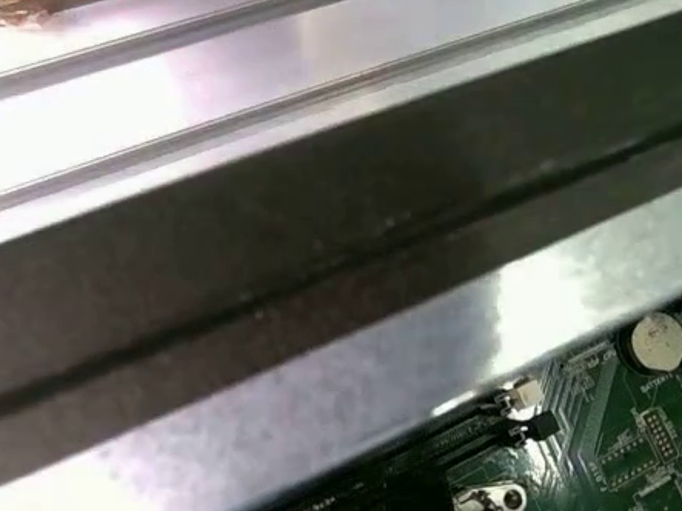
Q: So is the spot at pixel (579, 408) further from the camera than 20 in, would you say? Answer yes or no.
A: no
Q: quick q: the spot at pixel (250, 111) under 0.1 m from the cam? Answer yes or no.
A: no
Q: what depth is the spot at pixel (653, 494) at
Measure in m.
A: About 0.186 m.
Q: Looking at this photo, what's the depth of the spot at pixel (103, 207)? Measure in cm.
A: The depth is 20.8 cm.
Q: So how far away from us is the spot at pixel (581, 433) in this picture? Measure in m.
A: Looks like 0.187 m.
